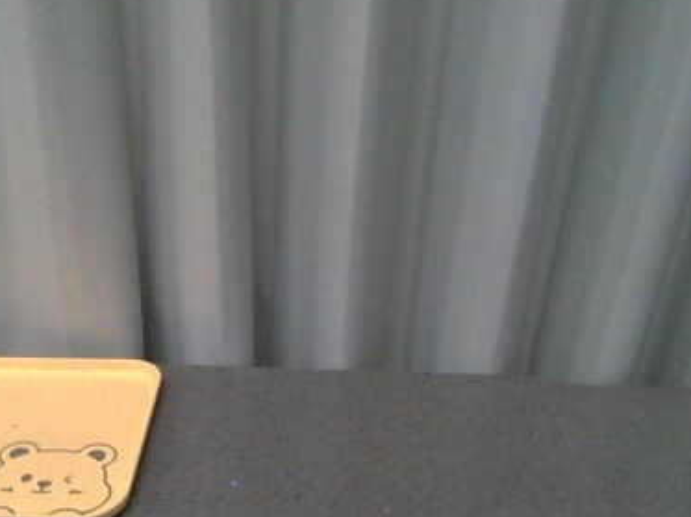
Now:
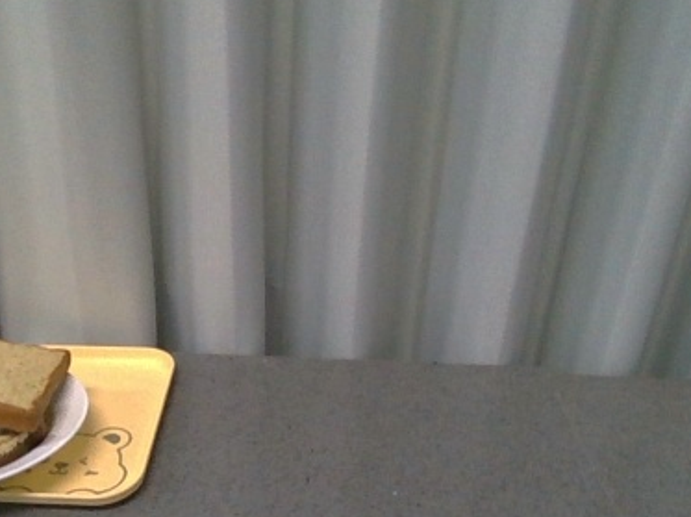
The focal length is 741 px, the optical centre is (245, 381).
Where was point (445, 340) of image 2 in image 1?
[437, 348]
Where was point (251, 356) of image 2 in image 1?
[239, 367]
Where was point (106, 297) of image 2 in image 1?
[91, 307]
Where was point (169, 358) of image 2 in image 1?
[155, 370]
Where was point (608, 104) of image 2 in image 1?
[601, 109]
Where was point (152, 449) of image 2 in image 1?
[138, 466]
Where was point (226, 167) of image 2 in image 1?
[213, 175]
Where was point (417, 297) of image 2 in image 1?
[408, 305]
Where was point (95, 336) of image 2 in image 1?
[80, 348]
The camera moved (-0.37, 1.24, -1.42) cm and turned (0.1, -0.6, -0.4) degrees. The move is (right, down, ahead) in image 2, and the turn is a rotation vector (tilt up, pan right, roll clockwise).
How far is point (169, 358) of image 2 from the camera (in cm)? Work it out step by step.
In image 1: (155, 370)
Lens distortion: small
Without the rotation = (155, 370) rotated by (-0.1, 0.6, 0.4) degrees = (163, 371)
Disparity in y = 371 - 358 = 13 px
Pixels from centre = 371 - 381 = -10 px
Depth = (focal length * move down - pixels from centre * move ahead) / disparity = (741 * 1.24 - (-10) * (-1.42)) / 13 = (918.84 - 14.2) / 13 = 904.64 / 13 = 69.6 cm
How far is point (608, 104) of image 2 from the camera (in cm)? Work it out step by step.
In image 1: (601, 109)
Lens distortion: small
Without the rotation = (601, 109) rotated by (-0.1, 0.6, 0.4) degrees = (612, 112)
Disparity in y = 112 - 104 = 8 px, too small to triangulate
Estimated depth ~ 62.5 cm
